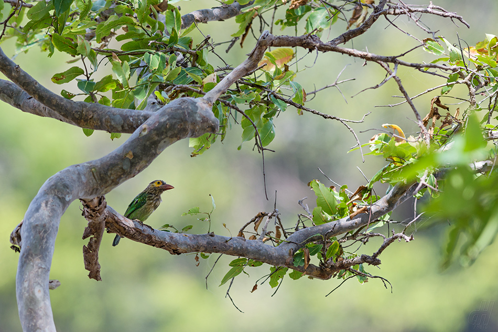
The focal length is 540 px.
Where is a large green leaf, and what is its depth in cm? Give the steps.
Pixel: (324, 197)
Opposite edges: (313, 180), (334, 213)
Span in pixels = sqrt((334 - 313)**2 + (213 - 180)**2) = 39 px
True span ~ 11.4 cm
Distance from the camera = focal length * true span / span in pixels = 540 * 11.4 / 39 = 157.8 cm
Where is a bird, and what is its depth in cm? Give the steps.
Pixel: (145, 203)
Opposite edges: (112, 245), (164, 181)
Span in pixels = sqrt((164 - 112)**2 + (245 - 181)**2) = 82 px
True span ~ 27.7 cm
Distance from the camera = focal length * true span / span in pixels = 540 * 27.7 / 82 = 182.4 cm
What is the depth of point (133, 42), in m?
1.368
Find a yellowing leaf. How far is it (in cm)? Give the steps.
Pixel: (279, 57)
Opposite edges: (258, 65), (293, 51)
Span in pixels = sqrt((293 - 258)**2 + (65 - 51)**2) = 38 px
True span ~ 11.5 cm
Distance from the camera = focal length * true span / span in pixels = 540 * 11.5 / 38 = 163.4 cm
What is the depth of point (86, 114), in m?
1.176
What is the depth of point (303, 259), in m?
1.503
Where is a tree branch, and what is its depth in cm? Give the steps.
Pixel: (258, 246)
Opposite edges: (85, 217), (389, 238)
Span in pixels = sqrt((389 - 85)**2 + (238 - 217)**2) = 305 px
True span ~ 81.7 cm
Distance from the camera = focal length * true span / span in pixels = 540 * 81.7 / 305 = 144.6 cm
